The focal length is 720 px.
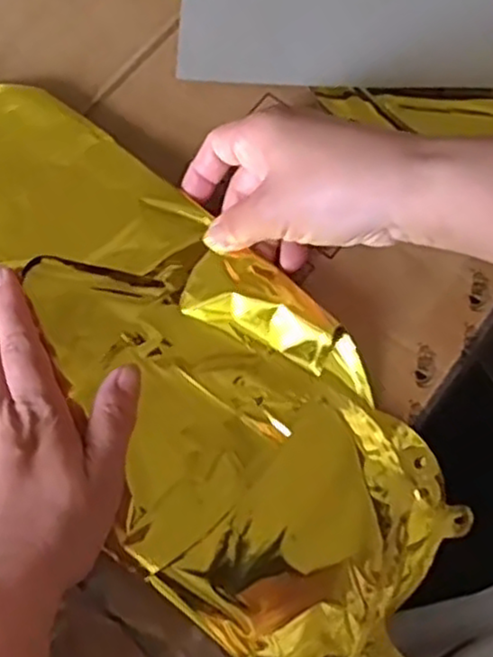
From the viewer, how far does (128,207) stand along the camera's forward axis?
0.379 m

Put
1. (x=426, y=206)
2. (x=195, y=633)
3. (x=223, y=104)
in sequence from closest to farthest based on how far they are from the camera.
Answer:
1. (x=426, y=206)
2. (x=195, y=633)
3. (x=223, y=104)

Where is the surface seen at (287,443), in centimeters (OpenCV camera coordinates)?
(1.9, 5.4, 36.2)

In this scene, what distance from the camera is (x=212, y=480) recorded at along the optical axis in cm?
35.7

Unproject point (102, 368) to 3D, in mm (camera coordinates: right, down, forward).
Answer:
(-74, 20, 366)

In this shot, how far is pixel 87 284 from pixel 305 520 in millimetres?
158

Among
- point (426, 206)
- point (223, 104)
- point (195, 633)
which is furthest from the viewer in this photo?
point (223, 104)

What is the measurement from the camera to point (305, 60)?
42.6 centimetres

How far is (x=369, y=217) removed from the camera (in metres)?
0.309

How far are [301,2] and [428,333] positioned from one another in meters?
0.216

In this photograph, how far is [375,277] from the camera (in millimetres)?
395

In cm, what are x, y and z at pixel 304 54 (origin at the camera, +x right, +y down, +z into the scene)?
(3.5, -16.7, 42.7)

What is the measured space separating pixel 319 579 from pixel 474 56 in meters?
0.304

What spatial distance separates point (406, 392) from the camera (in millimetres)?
378

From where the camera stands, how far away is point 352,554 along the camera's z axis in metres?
0.354

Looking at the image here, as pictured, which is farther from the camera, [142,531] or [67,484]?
[142,531]

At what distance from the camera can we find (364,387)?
14.57 inches

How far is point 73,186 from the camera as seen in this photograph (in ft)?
1.268

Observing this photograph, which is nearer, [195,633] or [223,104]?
[195,633]

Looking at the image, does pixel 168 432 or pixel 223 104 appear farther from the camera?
pixel 223 104

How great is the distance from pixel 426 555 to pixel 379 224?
6.78 inches

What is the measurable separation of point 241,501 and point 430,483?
3.57 inches

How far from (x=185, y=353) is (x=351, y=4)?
24.2 cm
